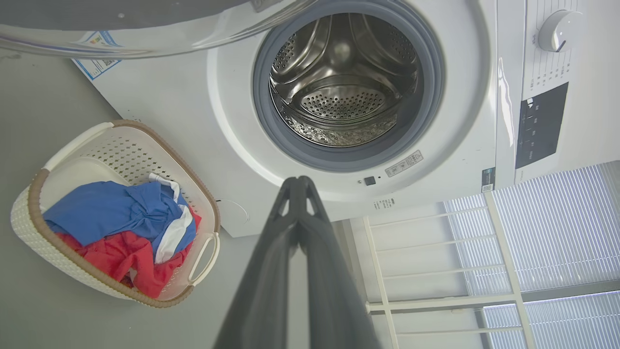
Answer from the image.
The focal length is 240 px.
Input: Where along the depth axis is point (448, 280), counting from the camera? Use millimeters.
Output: ~1763 mm
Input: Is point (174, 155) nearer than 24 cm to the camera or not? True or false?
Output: False
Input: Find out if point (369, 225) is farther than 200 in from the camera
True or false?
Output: False
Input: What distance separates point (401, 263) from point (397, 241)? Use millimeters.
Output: ~176 mm
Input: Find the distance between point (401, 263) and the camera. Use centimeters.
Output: ~193.2 cm
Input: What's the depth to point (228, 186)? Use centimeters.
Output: ~60.2 cm
